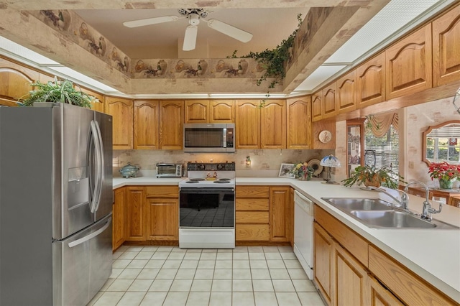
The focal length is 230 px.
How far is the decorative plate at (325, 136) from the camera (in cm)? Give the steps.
Opposite edges: (325, 129), (325, 143)
Real size ≈ 19.9 cm
Apparent size = 143 - 129 = 14 px
Depth = focal length · real size / apparent size = 230 · 19.9 / 14 = 326.9 cm
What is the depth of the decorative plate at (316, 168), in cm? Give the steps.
Opposite edges: (311, 159), (318, 176)
Real size ≈ 29.0 cm
Apparent size = √((318 - 311)² + (176 - 159)²) = 18 px
Depth = focal length · real size / apparent size = 230 · 29.0 / 18 = 370.6 cm
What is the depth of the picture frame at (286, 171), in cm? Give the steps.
Opposite edges: (278, 175), (294, 175)
Real size ≈ 26.1 cm
Apparent size = 294 - 278 = 16 px
Depth = focal length · real size / apparent size = 230 · 26.1 / 16 = 375.2 cm
